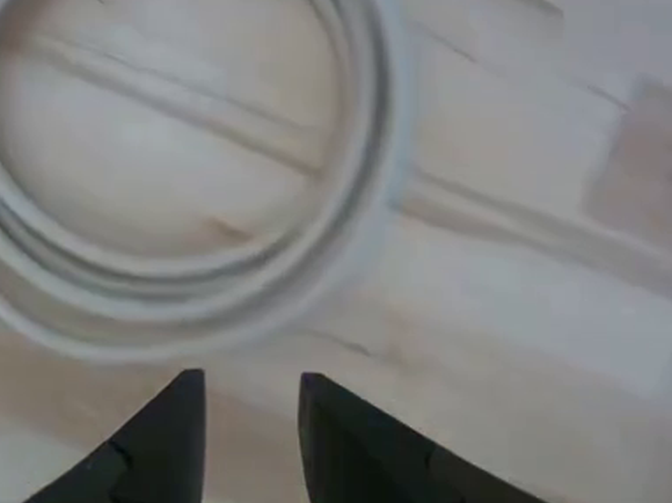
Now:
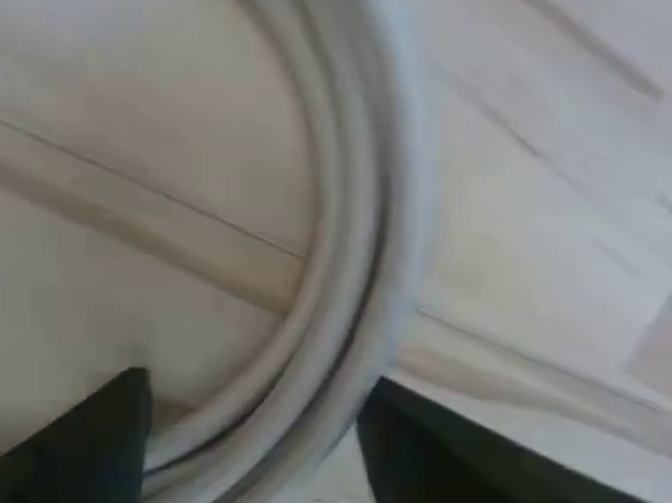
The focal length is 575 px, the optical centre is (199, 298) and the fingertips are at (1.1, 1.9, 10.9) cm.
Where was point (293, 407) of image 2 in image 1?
[316, 233]
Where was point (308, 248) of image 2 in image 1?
[333, 136]
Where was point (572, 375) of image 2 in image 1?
[537, 215]
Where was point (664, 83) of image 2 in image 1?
[563, 9]
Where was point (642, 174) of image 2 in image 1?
[562, 69]
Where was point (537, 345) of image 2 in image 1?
[503, 193]
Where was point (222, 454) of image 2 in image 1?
[263, 266]
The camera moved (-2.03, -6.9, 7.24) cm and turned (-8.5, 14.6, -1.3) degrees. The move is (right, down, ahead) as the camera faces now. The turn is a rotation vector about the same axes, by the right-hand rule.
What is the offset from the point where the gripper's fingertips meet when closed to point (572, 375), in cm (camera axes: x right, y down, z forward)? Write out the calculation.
In image 1: (537, 215)
Lens distortion: small
With the camera's turn undone = (537, 215) rotated by (8.5, -14.6, 1.3) degrees = (371, 144)
Shift in y = 144 - 375 = -231 px
Pixels from centre = 144 - 298 = -154 px
Depth = (focal length * move down - pixels from centre * move ahead) / shift = (575 * (-6.9) - (-154) * 7.24) / (-231) = (-3967.5 - (-1114.96)) / (-231) = -2852.54 / (-231) = 12.3 cm
Right of the camera = (x - centre x) * depth / focal length = (572 - 199) * 12.3 / 575 = 8.0 cm
Down from the camera = (y - centre y) * depth / focal length = (375 - 298) * 12.3 / 575 = 1.6 cm
From the fingertips = (right, down, depth) - fingertips = (8.0, 1.6, 12.3) - (1.1, 1.9, 10.9) = (6.9, -0.3, 1.4) cm
Would closing now pinch that exact spot? no
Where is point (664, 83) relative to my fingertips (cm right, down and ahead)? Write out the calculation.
In image 1: (563, 9)
Lens distortion: small
With the camera's turn undone = (563, 9) rotated by (8.5, -14.6, 1.3) degrees = (410, -56)
Shift in x = 410 - 664 = -254 px
Pixels from centre = 410 - 199 = 211 px
Depth = (focal length * move right - pixels from centre * move ahead) / shift = (575 * (-2.03) - 211 * 7.24) / (-254) = (-1167.25 - 1527.64) / (-254) = -2694.89 / (-254) = 10.6 cm
Right of the camera = (x - centre x) * depth / focal length = (664 - 199) * 10.6 / 575 = 8.6 cm
Down from the camera = (y - centre y) * depth / focal length = (83 - 298) * 10.6 / 575 = -4.0 cm
From the fingertips = (right, down, depth) - fingertips = (8.6, -4.0, 10.6) - (1.1, 1.9, 10.9) = (7.5, -5.9, -0.3) cm
Would closing now pinch that exact spot? no
